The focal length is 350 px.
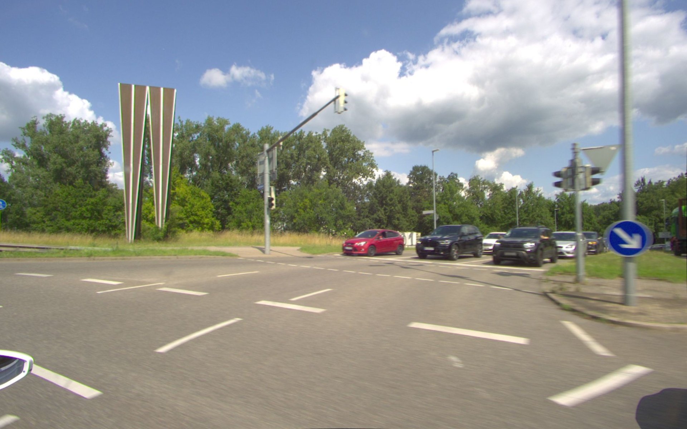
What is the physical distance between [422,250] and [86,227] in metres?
57.1

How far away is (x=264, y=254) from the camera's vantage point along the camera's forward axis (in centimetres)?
1796

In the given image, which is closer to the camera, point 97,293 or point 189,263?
point 97,293

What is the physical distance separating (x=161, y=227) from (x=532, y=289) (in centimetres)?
2602

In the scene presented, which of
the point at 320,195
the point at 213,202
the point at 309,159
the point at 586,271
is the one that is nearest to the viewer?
the point at 586,271

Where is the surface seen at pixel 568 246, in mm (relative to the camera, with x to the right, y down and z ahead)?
(11720, 1302, 18328)

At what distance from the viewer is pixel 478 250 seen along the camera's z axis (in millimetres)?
19014

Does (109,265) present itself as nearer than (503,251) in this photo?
Yes

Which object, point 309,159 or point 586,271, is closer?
point 586,271

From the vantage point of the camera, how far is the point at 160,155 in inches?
1081

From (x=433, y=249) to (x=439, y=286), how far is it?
8.54m

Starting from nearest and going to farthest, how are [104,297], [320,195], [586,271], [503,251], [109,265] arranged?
[104,297] → [586,271] → [109,265] → [503,251] → [320,195]

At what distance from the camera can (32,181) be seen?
205 ft

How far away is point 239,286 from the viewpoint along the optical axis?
844 centimetres

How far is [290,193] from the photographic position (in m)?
77.0

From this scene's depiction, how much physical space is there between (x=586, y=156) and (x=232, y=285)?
9.44 meters

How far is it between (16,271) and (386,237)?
15.4 metres

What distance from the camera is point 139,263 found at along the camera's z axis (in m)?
12.8

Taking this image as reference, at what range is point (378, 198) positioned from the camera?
218ft

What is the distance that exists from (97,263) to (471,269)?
44.7 ft

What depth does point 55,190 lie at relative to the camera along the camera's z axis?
61.3 metres

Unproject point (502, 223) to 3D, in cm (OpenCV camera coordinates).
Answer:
(3357, 51, 7457)

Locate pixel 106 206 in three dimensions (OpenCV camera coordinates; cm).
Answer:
(-3938, -239, 5812)
